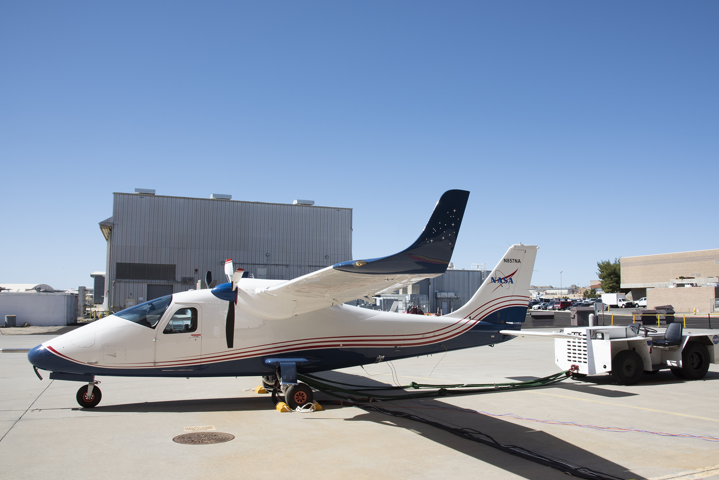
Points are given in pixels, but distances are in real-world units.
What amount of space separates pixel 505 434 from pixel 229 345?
5.66m

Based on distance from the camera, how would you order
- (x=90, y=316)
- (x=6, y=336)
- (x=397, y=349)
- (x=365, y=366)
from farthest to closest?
1. (x=90, y=316)
2. (x=6, y=336)
3. (x=365, y=366)
4. (x=397, y=349)

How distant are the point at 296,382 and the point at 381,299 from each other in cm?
3692

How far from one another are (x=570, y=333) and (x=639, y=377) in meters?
2.01

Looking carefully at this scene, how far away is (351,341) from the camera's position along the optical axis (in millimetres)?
11223

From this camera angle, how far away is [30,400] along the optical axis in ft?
35.3

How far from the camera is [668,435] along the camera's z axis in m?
8.08

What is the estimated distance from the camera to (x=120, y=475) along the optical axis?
6.00 metres

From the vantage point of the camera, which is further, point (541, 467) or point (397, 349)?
point (397, 349)

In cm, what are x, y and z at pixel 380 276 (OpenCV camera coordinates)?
(29, 50, 686)

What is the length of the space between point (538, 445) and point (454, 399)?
389cm

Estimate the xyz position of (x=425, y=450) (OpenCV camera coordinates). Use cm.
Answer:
(97, 308, 724)

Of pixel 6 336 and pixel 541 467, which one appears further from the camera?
pixel 6 336

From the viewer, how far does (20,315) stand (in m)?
36.9

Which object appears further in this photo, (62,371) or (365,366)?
(365,366)

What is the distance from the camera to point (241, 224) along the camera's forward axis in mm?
41886

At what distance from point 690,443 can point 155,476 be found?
779 centimetres

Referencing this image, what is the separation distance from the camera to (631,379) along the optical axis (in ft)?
42.8

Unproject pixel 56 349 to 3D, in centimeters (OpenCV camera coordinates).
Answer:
(-583, 211, 960)

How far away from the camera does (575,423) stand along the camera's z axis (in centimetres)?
890

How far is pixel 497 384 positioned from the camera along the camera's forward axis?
12.9 meters

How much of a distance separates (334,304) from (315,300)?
75 centimetres

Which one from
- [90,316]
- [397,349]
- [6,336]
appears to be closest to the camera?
[397,349]
